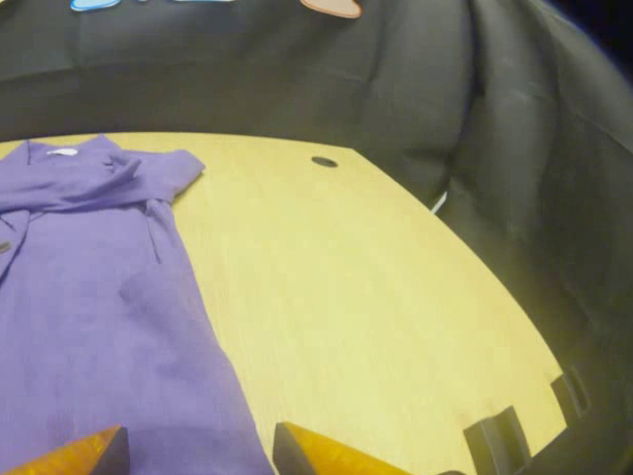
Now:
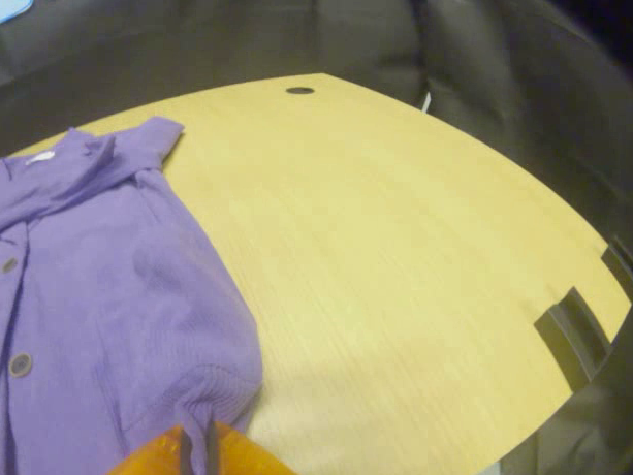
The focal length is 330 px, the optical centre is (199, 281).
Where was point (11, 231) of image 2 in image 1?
[13, 216]
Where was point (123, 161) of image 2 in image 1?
[140, 184]
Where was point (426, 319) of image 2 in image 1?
[366, 405]
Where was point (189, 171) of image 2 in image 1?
[196, 213]
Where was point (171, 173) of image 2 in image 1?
[179, 210]
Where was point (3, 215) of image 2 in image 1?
[11, 197]
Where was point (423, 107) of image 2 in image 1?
[434, 208]
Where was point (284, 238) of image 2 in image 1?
[261, 300]
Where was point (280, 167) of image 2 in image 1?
[280, 233]
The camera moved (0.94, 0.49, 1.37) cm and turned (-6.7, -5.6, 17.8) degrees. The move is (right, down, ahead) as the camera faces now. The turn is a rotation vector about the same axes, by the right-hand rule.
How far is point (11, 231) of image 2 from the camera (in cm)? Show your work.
In image 1: (13, 216)
Lens distortion: too large to triangulate
Depth: about 31.6 cm
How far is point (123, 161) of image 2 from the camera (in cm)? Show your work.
In image 1: (140, 184)
Lens distortion: too large to triangulate
Depth: about 32.3 cm
